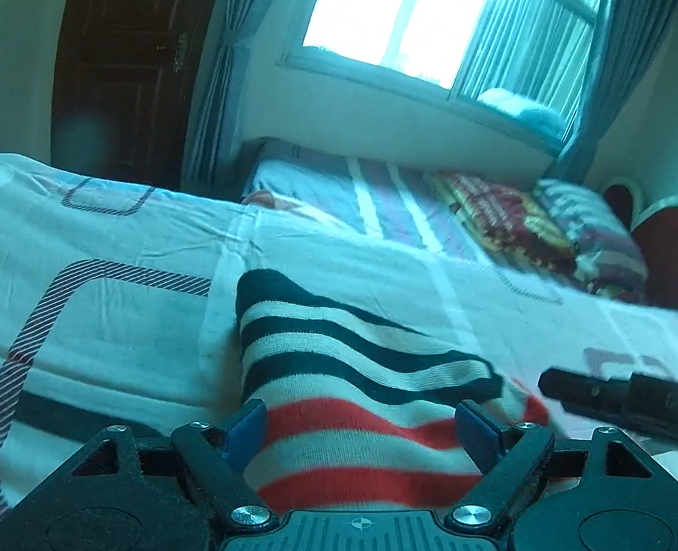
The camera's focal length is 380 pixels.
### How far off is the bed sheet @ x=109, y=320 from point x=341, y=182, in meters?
distance from point x=341, y=182 to the bed sheet @ x=109, y=320 is roughly 1.27 metres

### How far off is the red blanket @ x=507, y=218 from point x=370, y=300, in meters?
distance from point x=370, y=300 to the red blanket @ x=507, y=218 is roughly 1.19 metres

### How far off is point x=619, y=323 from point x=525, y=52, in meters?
distance from point x=525, y=52 to point x=619, y=323 is roughly 3.09 metres

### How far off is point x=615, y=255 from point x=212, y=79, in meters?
distance from point x=212, y=79 to point x=615, y=255 is roughly 1.88 metres

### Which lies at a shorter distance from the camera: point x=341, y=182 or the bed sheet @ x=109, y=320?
The nearer to the camera, of point x=341, y=182 and the bed sheet @ x=109, y=320, is the bed sheet @ x=109, y=320.

